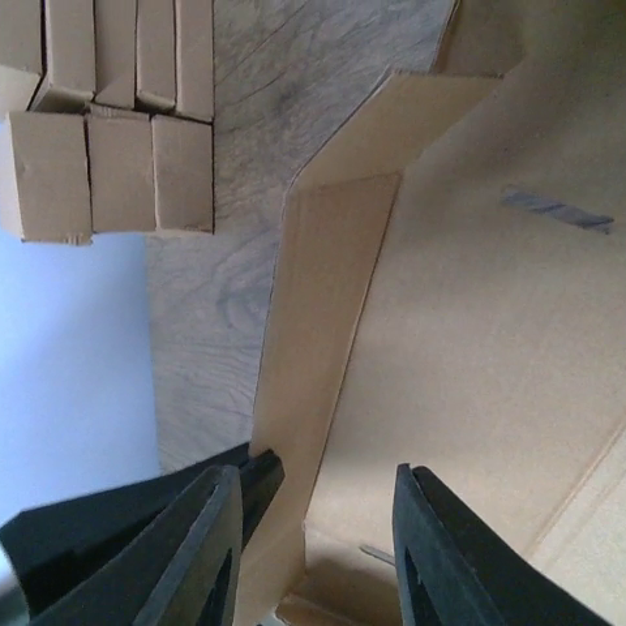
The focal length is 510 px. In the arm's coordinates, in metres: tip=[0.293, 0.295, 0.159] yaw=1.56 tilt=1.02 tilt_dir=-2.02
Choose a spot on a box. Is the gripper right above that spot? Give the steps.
Box: at (41, 163)
Spot straight below the gripper: (616, 409)
Gap right in the picture ≈ -0.350 m
Gap up in the picture ≈ 0.125 m
Picture right, in the arm's axes = (cos(yaw), sin(yaw)) = (cos(1.56), sin(1.56)) = (0.011, 1.000)
Picture up, in the arm's axes = (-sin(yaw), cos(yaw)) = (-1.000, 0.011)
Move = gap right × picture right + gap up × picture up = -0.350 × (0.011, 1.000) + 0.125 × (-1.000, 0.011) = (-0.129, -0.349) m
Target = tip + move = (0.293, 0.295) + (-0.129, -0.349) = (0.164, -0.054) m
Length of the move = √((-0.129)² + (-0.349)²) = 0.372 m
Lined up (within 0.02 m)? 0.372 ≥ 0.02, so no
